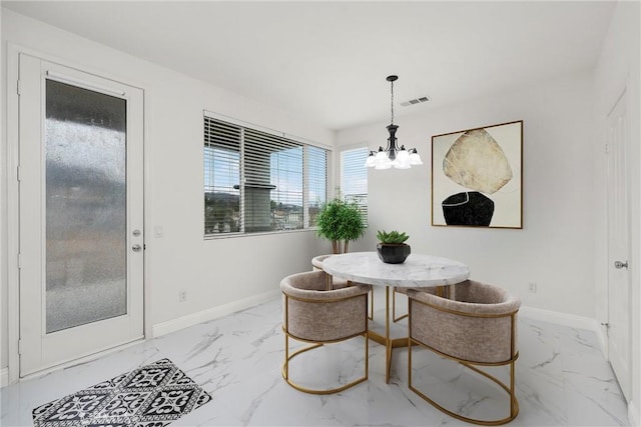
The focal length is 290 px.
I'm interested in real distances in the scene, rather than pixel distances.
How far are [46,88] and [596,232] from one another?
5.05 meters

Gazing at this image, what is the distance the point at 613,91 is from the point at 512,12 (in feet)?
3.31

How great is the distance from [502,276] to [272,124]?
353cm

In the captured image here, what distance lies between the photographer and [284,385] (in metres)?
2.06

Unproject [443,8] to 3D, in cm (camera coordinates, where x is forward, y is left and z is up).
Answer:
(202, -86, 144)

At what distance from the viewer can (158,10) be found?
2078 millimetres

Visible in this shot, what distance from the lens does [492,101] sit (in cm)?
353

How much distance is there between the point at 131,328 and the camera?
2701mm

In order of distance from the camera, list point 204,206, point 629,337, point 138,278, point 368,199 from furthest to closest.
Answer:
point 368,199, point 204,206, point 138,278, point 629,337

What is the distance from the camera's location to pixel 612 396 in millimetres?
1930

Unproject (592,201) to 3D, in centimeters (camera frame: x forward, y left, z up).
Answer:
(295, -277, 12)

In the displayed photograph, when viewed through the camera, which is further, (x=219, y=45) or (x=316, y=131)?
(x=316, y=131)

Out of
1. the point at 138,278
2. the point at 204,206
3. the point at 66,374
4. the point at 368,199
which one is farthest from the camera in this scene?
the point at 368,199

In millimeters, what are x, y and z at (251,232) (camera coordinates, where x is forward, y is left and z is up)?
(3842, 912, -253)

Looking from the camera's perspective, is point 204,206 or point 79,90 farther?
point 204,206

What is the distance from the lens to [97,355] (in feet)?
8.12

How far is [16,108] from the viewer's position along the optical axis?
82.9 inches

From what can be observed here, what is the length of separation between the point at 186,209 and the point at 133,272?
78cm

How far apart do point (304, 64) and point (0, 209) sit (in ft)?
8.70

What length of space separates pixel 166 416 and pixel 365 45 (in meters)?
3.06

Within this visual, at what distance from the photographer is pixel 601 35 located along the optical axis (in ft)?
7.70

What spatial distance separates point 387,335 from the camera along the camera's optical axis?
2.13 meters

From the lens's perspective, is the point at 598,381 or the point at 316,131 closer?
the point at 598,381
